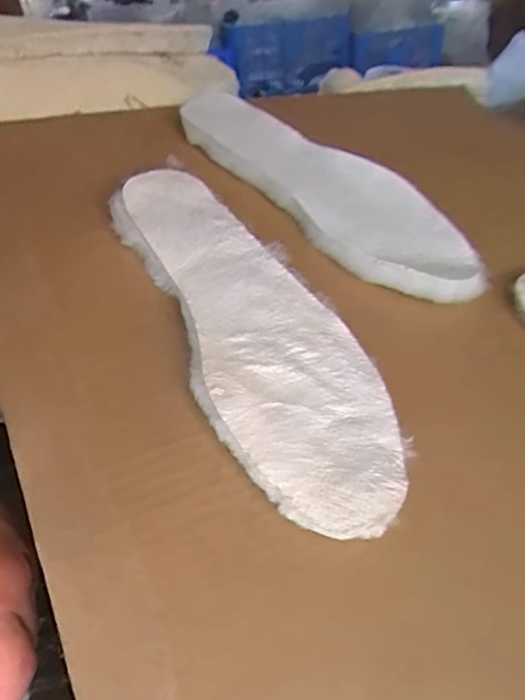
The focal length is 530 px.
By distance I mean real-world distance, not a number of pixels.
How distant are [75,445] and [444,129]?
0.629 m

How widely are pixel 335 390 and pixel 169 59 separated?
0.409m

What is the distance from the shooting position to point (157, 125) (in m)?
0.455

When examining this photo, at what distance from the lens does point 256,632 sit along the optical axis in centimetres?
23.2

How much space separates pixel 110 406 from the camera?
0.959 feet

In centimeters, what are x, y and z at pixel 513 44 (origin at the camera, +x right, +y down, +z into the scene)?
(61.7, -75.0, 129.1)

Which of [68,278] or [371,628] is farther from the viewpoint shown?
[68,278]

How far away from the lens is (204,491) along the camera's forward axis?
26.8cm

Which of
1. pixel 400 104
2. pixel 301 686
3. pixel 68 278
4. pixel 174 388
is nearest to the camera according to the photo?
pixel 301 686

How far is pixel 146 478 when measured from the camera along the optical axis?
0.269 metres

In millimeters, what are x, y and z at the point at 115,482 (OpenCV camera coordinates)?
(-74, 67, 266)

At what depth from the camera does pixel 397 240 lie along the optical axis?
0.393m

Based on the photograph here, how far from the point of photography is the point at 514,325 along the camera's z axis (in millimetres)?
369

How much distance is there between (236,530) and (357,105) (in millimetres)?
548

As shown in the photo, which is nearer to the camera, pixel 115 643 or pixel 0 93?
pixel 115 643

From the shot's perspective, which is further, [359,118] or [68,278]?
[359,118]

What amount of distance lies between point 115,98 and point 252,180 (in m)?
0.162

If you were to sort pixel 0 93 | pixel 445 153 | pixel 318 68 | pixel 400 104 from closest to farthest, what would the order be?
1. pixel 0 93
2. pixel 400 104
3. pixel 445 153
4. pixel 318 68

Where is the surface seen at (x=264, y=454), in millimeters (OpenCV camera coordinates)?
(1, 52, 261)

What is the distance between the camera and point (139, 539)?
249mm

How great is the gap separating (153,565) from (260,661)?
0.062 meters

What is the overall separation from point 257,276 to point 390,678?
0.228 metres

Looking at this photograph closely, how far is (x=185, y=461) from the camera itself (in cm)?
27.5
